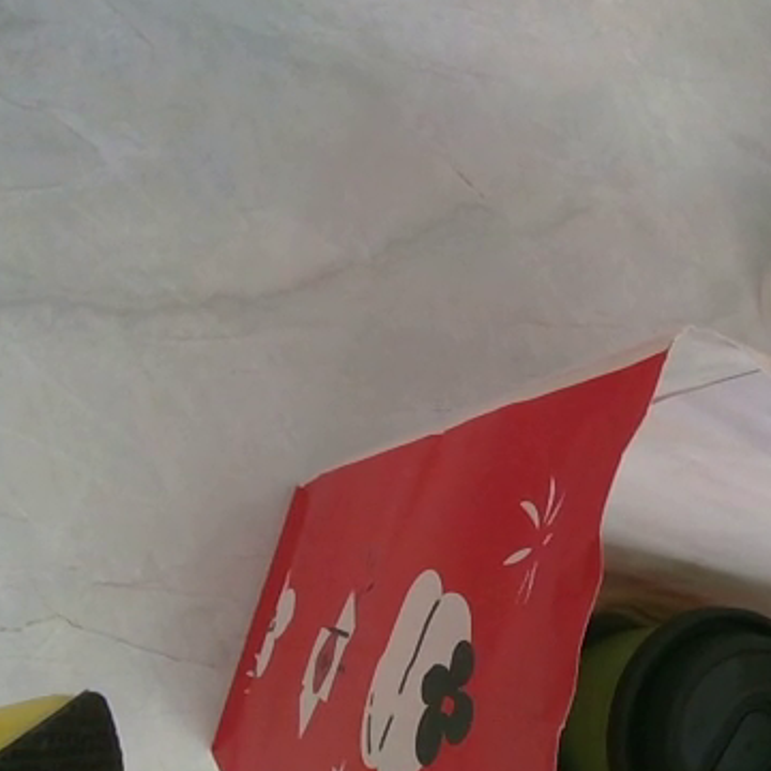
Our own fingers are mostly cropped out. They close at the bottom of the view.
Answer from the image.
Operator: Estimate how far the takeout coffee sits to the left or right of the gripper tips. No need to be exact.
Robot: Best guess: 65 mm right.
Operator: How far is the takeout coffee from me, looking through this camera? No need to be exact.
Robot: The takeout coffee sits about 268 mm away.
